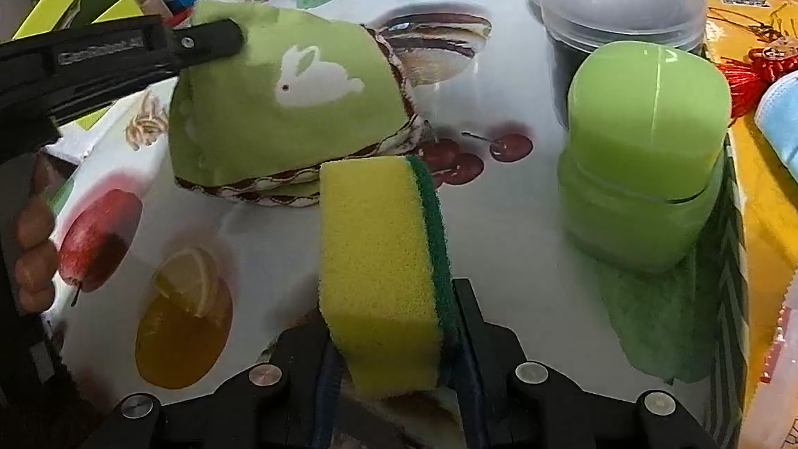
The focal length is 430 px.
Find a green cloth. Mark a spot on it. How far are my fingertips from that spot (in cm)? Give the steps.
Where the fingertips would meet: at (395, 302), depth ≈ 12.9 cm
Green cloth: at (291, 106), depth ≈ 19.5 cm
Forward = object depth - fingertip depth = 19.5 - 12.9 = 6.6 cm
Right of the fingertips ≈ -4.8 cm
Down from the fingertips ≈ -7.3 cm
Straight-line distance = sqrt(forward^2 + right^2 + down^2) = sqrt(6.6^2 + (-4.8)^2 + (-7.3)^2) = 10.9 cm
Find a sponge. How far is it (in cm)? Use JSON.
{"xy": [381, 261], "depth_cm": 8.9}
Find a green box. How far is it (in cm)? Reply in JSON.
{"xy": [646, 163], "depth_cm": 9.4}
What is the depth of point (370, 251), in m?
0.09
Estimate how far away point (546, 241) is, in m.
0.15
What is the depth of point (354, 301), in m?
0.09
